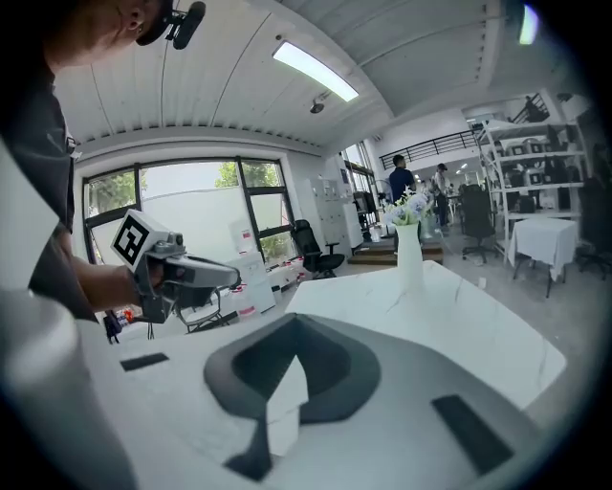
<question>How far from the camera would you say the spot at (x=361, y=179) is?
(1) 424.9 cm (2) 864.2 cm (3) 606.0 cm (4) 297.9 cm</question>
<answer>1</answer>
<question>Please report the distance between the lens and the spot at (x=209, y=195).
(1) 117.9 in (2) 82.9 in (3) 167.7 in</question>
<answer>2</answer>
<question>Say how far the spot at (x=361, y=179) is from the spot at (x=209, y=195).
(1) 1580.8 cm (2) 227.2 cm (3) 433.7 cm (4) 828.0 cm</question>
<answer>3</answer>
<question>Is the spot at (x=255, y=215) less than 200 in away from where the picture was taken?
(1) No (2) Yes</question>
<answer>2</answer>
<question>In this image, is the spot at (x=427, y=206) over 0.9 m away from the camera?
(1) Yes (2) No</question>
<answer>2</answer>
